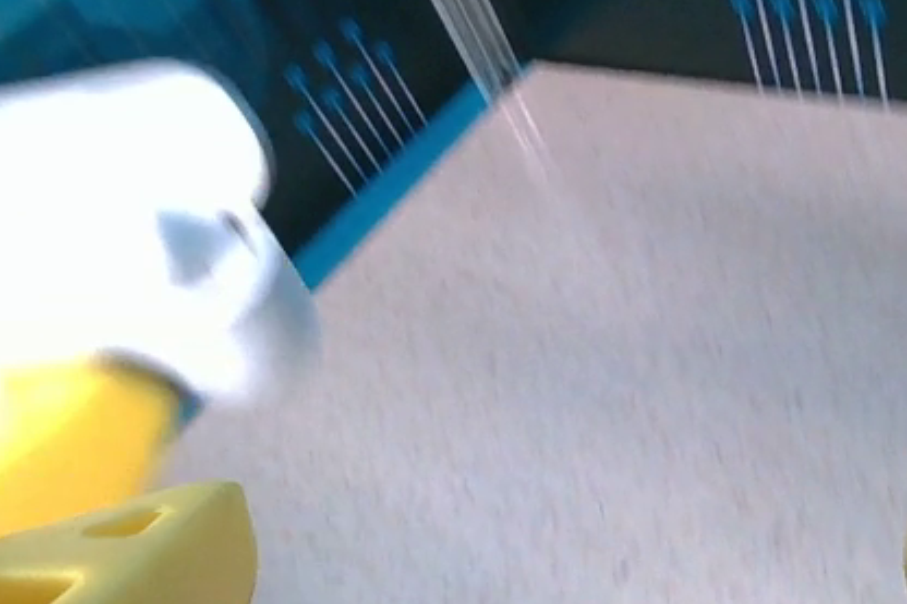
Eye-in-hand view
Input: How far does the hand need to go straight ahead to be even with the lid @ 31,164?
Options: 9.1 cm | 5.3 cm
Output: 5.3 cm
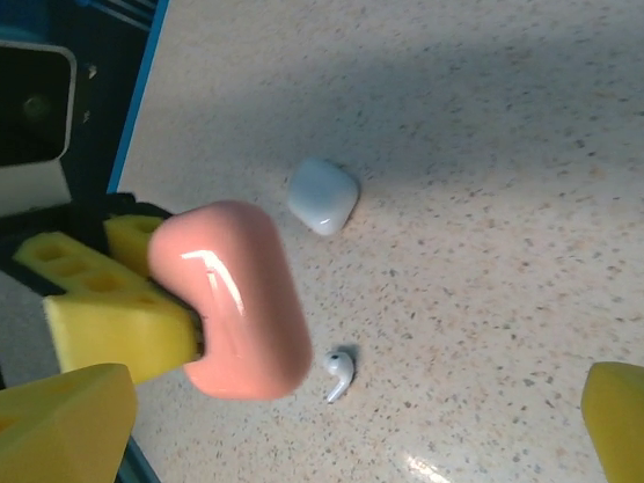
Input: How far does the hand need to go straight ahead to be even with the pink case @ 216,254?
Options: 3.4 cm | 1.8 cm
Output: 3.4 cm
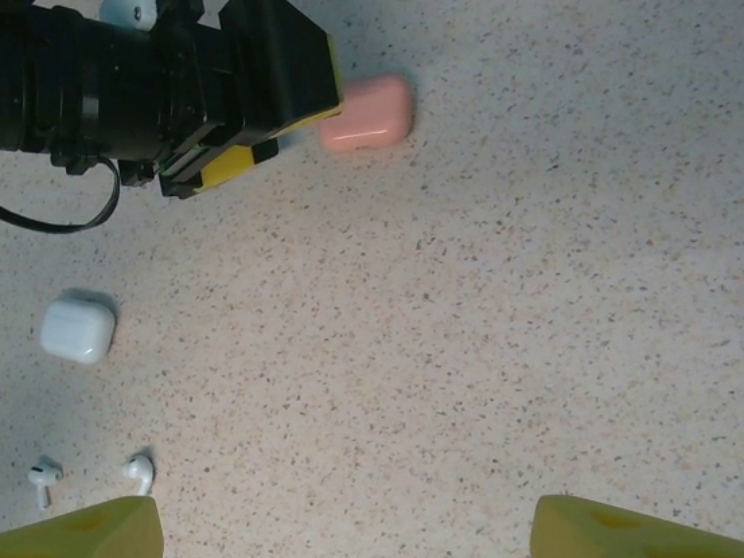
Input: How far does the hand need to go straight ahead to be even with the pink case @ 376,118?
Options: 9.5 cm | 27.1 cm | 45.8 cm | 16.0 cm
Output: 27.1 cm
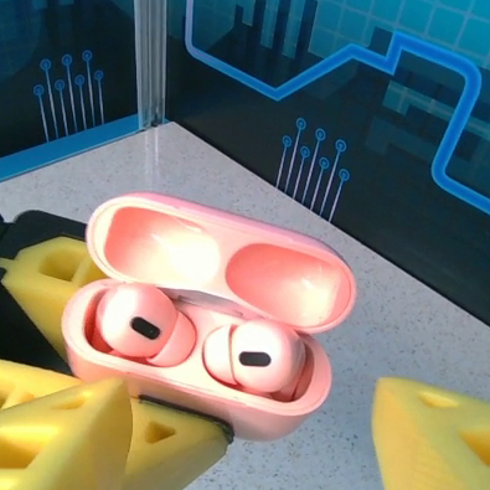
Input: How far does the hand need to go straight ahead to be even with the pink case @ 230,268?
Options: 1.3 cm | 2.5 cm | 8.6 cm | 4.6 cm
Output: 2.5 cm
